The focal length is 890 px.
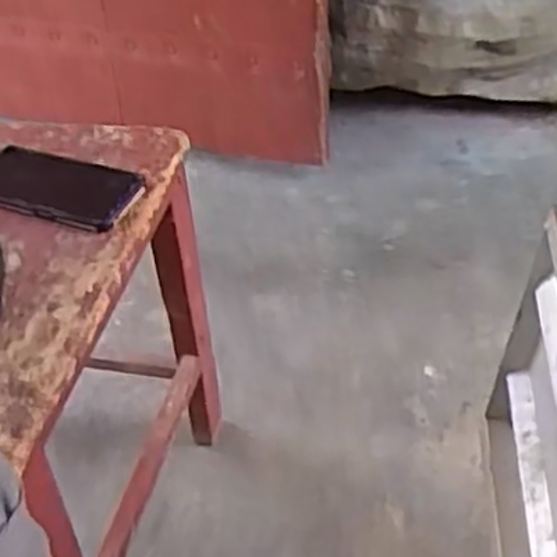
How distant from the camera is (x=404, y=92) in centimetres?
213.5

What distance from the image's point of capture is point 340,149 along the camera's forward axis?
2.151 meters

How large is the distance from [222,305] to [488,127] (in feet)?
3.122

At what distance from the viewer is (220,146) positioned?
6.268ft

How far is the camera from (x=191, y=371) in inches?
44.62

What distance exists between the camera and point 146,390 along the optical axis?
4.407 feet

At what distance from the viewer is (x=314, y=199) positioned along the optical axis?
73.65 inches

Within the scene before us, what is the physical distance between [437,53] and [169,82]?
1.957 ft

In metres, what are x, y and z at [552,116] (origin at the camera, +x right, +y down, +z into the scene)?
(0.649, -0.385, 2.114)

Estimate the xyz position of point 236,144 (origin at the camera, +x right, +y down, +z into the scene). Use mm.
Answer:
(-90, -286, 1891)

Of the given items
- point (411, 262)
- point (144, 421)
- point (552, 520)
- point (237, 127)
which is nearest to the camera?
point (552, 520)

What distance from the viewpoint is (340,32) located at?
1.893 meters

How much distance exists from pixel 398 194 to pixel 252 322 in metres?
0.540

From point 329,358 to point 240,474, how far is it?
0.870 feet

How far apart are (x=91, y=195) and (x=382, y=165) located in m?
1.237

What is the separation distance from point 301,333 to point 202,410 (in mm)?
290

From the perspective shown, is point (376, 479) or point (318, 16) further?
point (318, 16)

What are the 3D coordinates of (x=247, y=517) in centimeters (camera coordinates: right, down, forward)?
(-4.1, 31.4, 119.7)

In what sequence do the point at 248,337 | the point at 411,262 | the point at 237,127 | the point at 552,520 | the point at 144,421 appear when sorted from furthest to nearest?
the point at 237,127
the point at 411,262
the point at 248,337
the point at 144,421
the point at 552,520

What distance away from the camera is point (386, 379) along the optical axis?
1.384 metres

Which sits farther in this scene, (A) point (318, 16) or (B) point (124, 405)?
(A) point (318, 16)

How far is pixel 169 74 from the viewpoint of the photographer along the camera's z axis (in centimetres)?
181.1

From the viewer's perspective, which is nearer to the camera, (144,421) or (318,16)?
(144,421)
